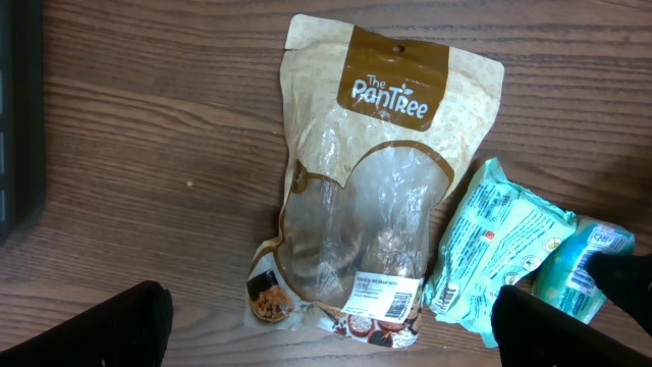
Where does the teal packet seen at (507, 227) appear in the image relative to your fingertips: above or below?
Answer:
above
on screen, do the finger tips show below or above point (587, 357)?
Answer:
above
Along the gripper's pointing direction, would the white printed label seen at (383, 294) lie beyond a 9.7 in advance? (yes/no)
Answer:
no
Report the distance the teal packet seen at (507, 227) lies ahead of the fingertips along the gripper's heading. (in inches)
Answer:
4.7
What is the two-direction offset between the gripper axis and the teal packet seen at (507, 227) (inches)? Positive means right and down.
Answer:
(4.9, 2.1)
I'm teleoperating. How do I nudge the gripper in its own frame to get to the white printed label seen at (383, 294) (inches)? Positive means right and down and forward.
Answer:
(1.6, 3.8, 4.0)
